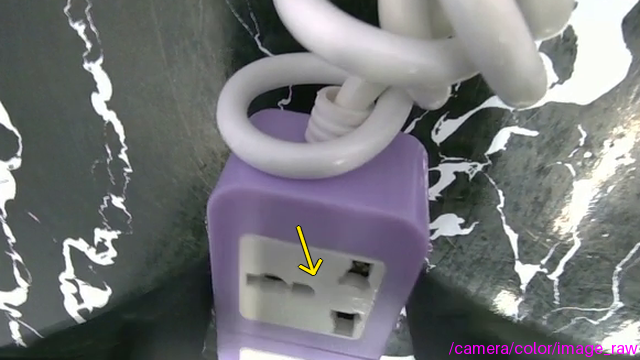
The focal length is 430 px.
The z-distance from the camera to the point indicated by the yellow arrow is 4 in.
